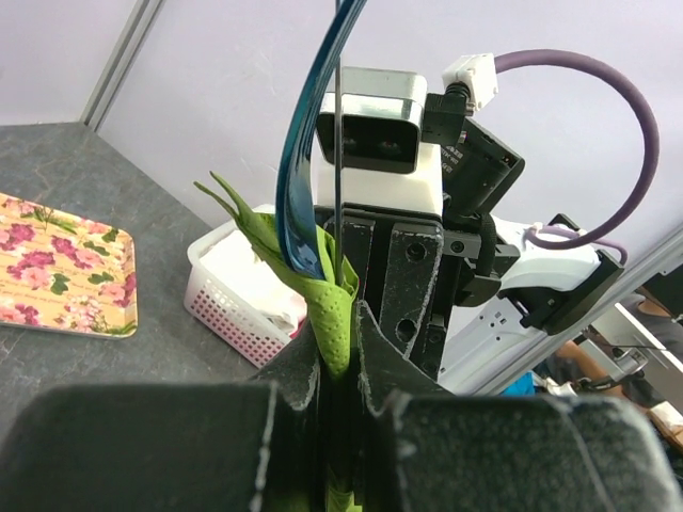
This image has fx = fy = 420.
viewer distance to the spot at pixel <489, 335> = 541 mm
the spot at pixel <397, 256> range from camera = 175 mm
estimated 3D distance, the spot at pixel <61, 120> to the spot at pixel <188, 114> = 235 mm
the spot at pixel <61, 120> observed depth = 795 mm
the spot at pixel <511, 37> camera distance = 688 mm
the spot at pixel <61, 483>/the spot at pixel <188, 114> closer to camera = the spot at pixel <61, 483>
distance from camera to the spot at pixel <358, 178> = 194 mm
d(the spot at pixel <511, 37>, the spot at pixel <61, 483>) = 815 mm
